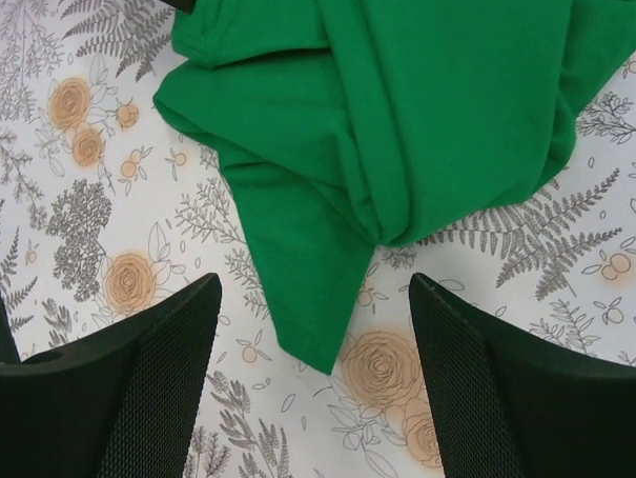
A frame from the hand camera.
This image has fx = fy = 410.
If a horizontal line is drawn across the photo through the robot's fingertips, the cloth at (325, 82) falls above it.
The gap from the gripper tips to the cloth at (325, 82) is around 4 inches.
